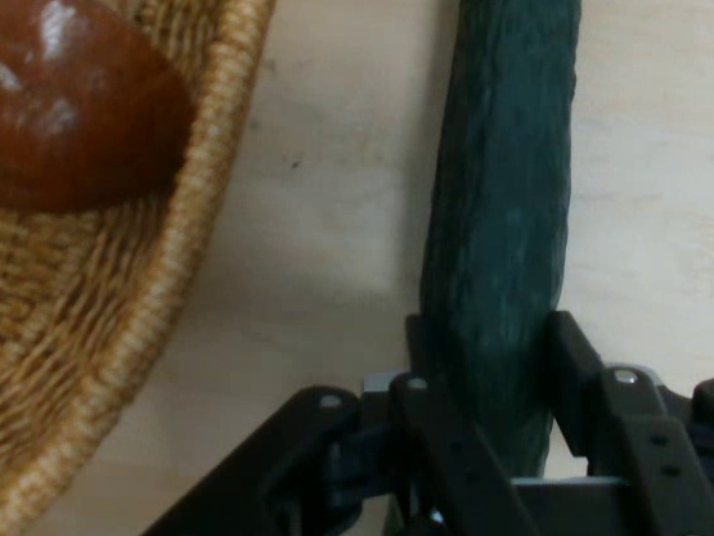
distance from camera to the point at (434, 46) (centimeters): 24.6
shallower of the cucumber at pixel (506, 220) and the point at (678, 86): cucumber at pixel (506, 220)
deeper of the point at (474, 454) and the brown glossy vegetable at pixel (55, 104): brown glossy vegetable at pixel (55, 104)
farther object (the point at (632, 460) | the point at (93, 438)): point at (93, 438)
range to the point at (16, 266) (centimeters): 23.1
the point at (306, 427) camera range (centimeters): 13.7
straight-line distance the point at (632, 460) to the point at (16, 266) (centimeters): 18.4
